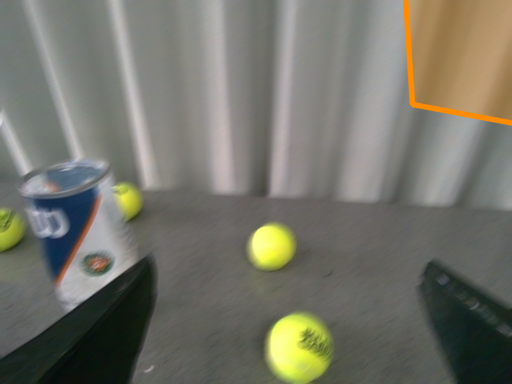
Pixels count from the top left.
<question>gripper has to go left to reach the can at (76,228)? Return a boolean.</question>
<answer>true</answer>
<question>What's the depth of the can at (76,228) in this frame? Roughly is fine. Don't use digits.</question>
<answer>thirty centimetres</answer>
